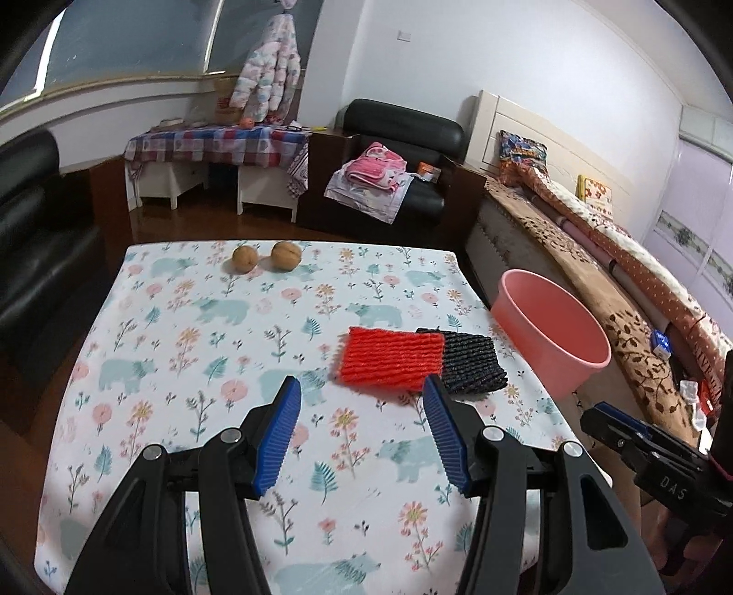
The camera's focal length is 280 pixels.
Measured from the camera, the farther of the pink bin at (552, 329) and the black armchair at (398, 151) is the black armchair.
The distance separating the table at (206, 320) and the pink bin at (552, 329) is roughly 0.550 meters.
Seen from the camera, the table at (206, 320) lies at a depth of 0.259 meters.
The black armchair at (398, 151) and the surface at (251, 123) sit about 0.897 meters from each other.
